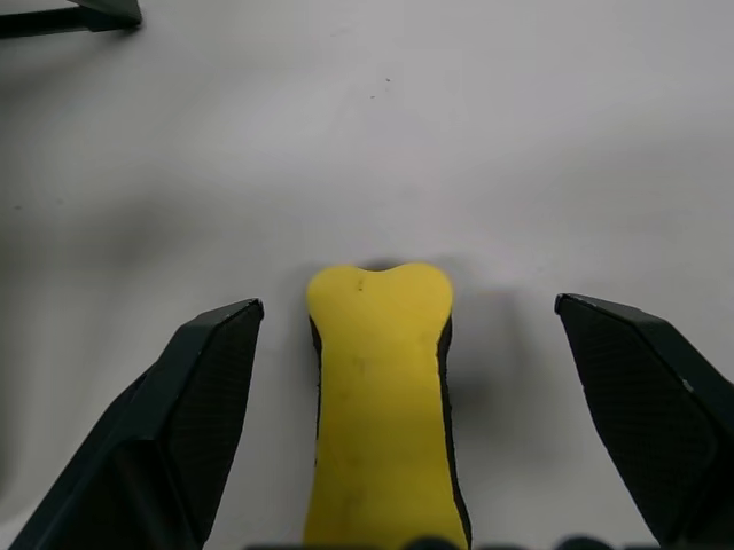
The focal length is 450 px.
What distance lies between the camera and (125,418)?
0.200 feet

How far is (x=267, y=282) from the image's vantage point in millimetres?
126

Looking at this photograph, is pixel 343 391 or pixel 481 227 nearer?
pixel 343 391

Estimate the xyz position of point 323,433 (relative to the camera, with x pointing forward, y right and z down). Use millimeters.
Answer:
(91, -7, 32)

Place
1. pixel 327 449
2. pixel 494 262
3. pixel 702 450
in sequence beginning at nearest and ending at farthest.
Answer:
1. pixel 702 450
2. pixel 327 449
3. pixel 494 262

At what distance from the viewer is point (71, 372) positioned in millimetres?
115

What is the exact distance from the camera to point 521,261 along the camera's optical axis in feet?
0.405

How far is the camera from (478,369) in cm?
11.2

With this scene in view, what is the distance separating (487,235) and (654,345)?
2.41 inches

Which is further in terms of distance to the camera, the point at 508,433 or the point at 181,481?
the point at 508,433

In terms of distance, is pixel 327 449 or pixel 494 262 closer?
pixel 327 449

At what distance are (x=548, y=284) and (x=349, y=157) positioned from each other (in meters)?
0.070

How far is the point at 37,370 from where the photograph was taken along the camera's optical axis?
11.5 centimetres

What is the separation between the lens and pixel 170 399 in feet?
0.208

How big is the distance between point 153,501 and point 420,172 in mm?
109

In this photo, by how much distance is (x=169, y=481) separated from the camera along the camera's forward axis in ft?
0.200

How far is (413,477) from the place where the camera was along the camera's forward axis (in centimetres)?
8.4

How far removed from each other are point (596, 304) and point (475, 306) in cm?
3.4

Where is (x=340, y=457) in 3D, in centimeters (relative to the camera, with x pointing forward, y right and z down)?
(8.6, -0.4, 3.5)

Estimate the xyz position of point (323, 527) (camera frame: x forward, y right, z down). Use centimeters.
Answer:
(8.2, -0.7, 4.6)

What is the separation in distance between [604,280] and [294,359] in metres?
0.084

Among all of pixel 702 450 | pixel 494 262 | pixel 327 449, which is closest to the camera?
pixel 702 450
